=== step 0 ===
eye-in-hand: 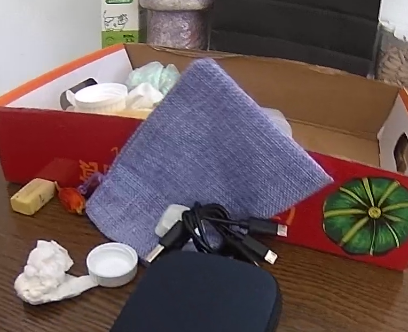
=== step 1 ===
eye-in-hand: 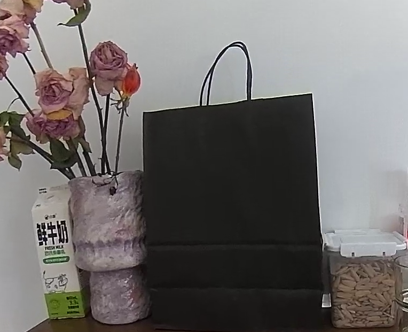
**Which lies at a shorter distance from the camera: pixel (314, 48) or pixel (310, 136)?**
pixel (310, 136)

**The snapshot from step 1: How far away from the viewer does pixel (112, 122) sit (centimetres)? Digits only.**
65.5

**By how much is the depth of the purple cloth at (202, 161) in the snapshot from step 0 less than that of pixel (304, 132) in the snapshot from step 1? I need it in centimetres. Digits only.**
26.8

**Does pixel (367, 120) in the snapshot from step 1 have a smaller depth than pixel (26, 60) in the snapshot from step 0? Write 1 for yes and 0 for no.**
1

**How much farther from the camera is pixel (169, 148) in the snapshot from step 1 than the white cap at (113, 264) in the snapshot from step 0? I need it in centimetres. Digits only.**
35.8

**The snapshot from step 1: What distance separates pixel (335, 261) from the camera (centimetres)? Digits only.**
50.1

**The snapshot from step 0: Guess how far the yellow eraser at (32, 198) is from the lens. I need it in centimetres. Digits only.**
27.4

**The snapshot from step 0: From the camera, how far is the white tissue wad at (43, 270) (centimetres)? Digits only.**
19.8

